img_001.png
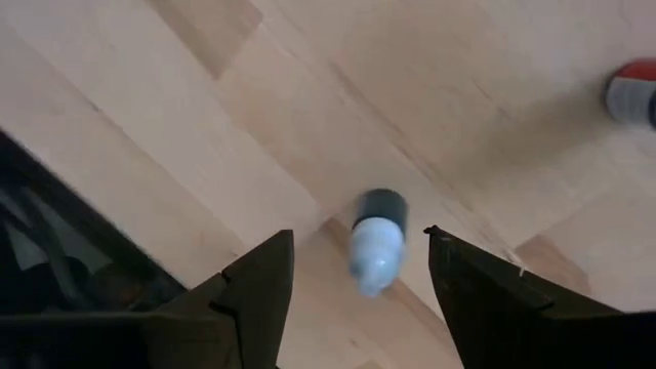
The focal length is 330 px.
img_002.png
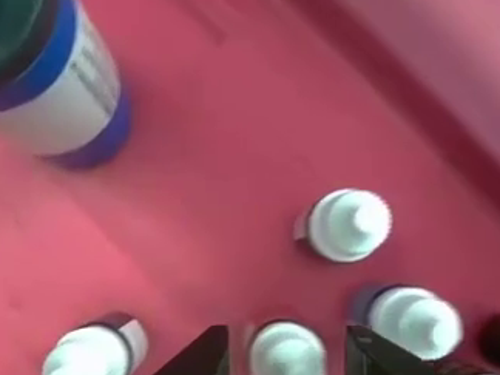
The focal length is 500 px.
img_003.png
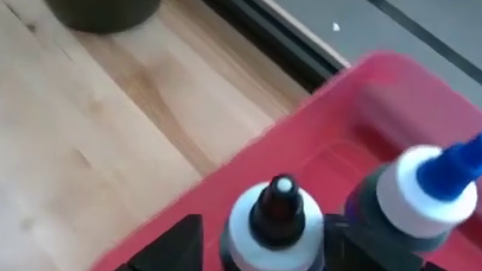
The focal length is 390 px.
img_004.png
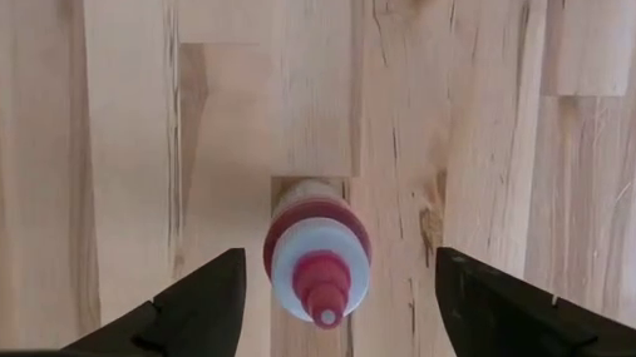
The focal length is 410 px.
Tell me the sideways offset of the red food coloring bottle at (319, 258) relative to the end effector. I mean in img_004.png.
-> left: 0.3 inches
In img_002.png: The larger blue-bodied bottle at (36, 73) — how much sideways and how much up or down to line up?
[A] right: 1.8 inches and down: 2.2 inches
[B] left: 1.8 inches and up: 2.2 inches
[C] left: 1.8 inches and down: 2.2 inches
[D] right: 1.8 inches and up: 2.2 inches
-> B
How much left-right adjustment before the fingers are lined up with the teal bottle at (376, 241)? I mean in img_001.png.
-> right: 0.1 inches
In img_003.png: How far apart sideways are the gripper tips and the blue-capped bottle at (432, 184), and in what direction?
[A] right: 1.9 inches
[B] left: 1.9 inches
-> A
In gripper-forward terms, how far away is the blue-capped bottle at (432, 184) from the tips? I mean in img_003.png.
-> 0.4 inches
